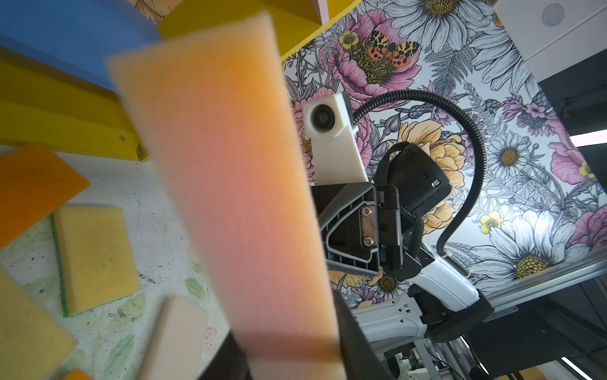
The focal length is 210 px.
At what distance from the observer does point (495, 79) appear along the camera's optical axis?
639 millimetres

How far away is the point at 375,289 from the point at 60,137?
2.757 ft

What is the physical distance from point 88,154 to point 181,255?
0.685 ft

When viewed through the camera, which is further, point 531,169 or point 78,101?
point 531,169

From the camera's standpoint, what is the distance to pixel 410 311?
420 mm

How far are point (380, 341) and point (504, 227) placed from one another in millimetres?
540

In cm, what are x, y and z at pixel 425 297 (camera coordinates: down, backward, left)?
(20.1, -39.9, -24.4)

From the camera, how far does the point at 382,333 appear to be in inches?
16.26

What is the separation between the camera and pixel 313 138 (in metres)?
0.189

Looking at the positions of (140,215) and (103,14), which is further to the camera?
(140,215)

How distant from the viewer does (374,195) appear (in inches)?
6.39

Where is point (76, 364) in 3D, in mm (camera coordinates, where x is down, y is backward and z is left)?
(176, -220, 226)

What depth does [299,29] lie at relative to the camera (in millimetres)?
334

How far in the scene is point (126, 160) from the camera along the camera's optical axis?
38.4cm

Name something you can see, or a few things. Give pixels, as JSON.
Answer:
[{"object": "foam", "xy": [229, 180]}]

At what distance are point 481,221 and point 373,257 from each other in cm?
71.7

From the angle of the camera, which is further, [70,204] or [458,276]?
[458,276]

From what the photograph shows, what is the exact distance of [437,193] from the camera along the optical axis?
22.3 cm
